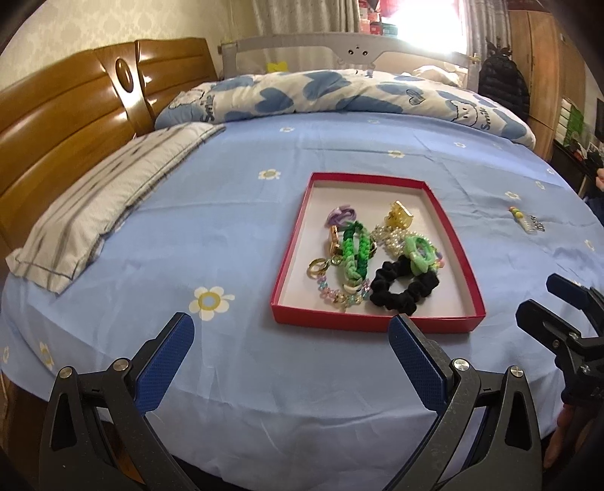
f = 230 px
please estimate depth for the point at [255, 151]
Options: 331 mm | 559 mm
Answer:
559 mm
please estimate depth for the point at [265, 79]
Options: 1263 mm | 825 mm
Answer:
825 mm
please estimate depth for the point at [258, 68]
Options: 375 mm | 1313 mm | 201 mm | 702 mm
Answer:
1313 mm
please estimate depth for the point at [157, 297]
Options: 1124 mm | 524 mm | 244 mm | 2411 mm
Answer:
244 mm
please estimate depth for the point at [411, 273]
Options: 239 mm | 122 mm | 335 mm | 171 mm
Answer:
239 mm
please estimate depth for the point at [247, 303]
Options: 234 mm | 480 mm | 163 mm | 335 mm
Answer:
234 mm
